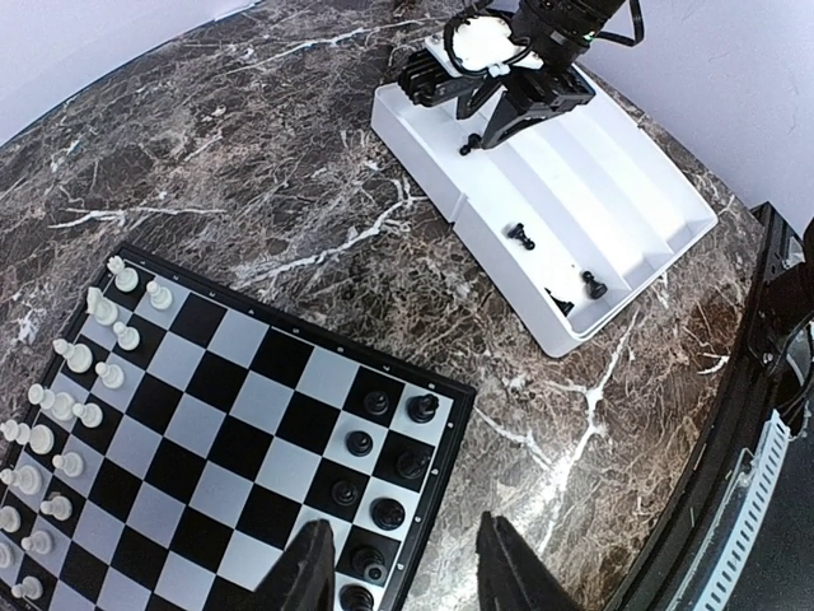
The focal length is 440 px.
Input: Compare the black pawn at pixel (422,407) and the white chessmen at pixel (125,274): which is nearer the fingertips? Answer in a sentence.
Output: Closer one's the black pawn.
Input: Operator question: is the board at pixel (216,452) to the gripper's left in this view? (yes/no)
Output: yes
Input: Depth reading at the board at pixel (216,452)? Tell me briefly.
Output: Depth: 23.9 centimetres.
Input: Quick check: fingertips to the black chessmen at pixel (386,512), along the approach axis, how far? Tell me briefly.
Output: Something like 10.5 centimetres.
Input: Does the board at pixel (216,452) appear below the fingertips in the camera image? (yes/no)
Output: No.
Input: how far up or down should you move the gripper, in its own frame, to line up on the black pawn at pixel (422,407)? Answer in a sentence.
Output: The gripper should go 7.8 centimetres down.
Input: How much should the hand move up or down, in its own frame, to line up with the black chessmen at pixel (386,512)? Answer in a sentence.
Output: It's 11.8 centimetres down in the gripper's frame.
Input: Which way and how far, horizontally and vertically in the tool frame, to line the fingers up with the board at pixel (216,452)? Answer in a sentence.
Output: It's 11.2 centimetres left and 9.0 centimetres down.
